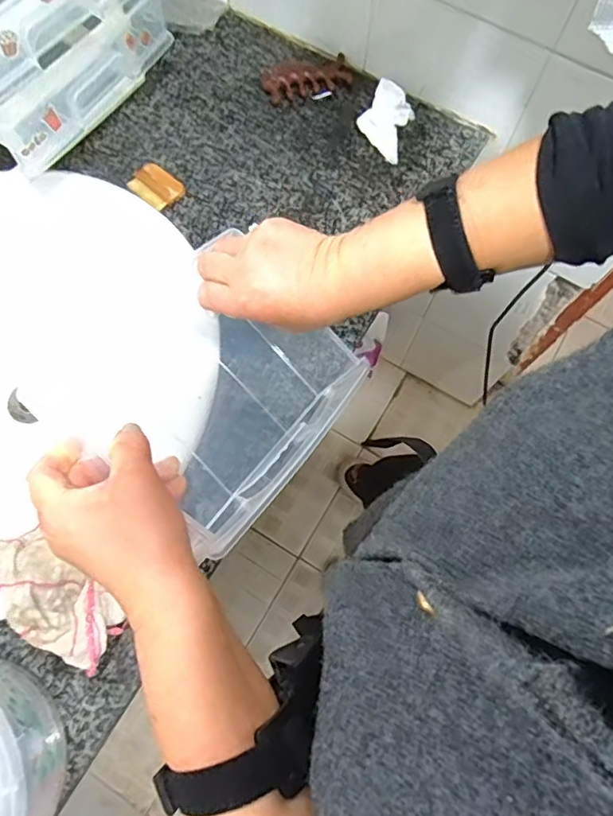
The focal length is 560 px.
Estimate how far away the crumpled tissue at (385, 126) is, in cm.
65.6
